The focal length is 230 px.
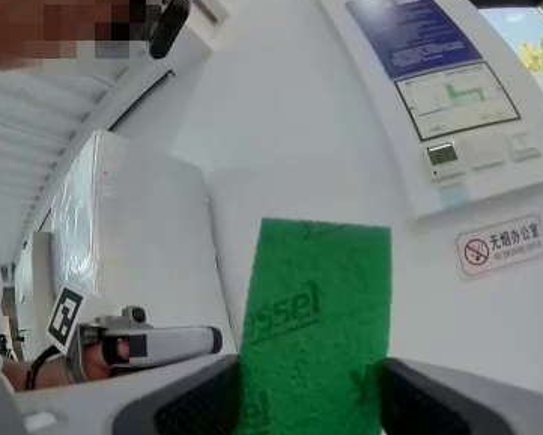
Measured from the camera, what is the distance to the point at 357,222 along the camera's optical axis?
0.594m

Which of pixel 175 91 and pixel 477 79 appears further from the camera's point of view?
pixel 175 91

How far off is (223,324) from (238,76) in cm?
101.7

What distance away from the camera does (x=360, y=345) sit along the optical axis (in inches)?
3.45

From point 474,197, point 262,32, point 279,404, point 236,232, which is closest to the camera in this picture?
point 279,404

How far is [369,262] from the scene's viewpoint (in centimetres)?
10.0

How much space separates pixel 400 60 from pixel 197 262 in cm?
88.7

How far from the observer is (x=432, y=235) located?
1.599 feet

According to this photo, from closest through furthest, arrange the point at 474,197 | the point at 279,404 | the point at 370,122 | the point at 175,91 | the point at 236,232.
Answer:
the point at 279,404 → the point at 474,197 → the point at 370,122 → the point at 236,232 → the point at 175,91

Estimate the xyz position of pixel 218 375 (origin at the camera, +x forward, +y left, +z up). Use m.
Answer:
(0.081, 0.024, -0.064)

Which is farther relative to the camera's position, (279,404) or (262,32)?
(262,32)

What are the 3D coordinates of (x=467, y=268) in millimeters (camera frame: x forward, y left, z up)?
(426, -478, -119)

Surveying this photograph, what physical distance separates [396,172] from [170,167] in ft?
2.217

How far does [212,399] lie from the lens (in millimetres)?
75

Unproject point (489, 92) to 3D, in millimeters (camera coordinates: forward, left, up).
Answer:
(420, -579, 371)

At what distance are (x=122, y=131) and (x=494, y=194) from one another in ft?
6.503

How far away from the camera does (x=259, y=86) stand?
88.8 cm

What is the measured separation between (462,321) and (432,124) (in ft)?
1.712

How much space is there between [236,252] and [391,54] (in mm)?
821

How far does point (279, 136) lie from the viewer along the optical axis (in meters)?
0.783

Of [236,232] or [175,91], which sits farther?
[175,91]

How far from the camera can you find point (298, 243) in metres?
0.110

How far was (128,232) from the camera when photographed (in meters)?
0.527
